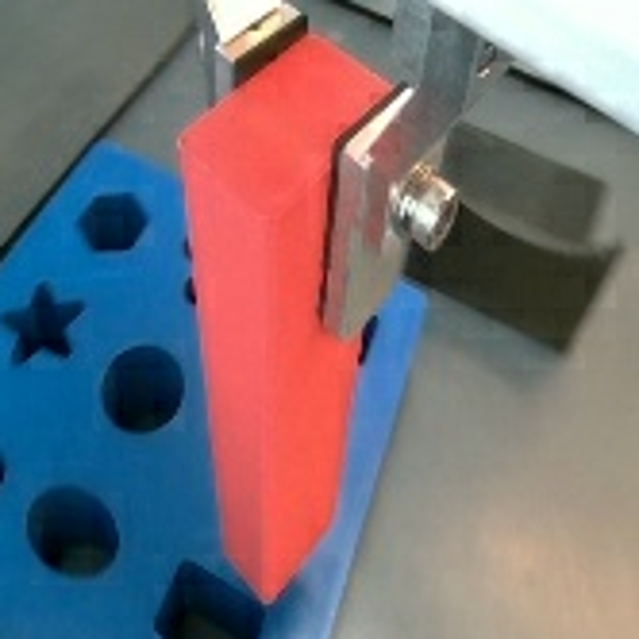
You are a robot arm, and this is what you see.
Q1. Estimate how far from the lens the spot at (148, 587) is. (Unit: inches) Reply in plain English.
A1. The range from the camera to the spot at (148, 587) is 10 inches.

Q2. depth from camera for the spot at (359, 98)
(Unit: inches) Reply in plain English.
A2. The spot at (359, 98) sits 5 inches from the camera.

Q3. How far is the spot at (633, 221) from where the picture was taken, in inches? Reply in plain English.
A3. The spot at (633, 221) is at a depth of 19 inches.

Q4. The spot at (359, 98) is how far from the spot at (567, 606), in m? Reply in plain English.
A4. The distance separating the spot at (567, 606) and the spot at (359, 98) is roughly 0.28 meters.

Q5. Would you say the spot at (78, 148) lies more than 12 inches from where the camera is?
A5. Yep

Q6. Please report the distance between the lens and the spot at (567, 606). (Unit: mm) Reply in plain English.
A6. From where the picture was taken, the spot at (567, 606) is about 327 millimeters away.

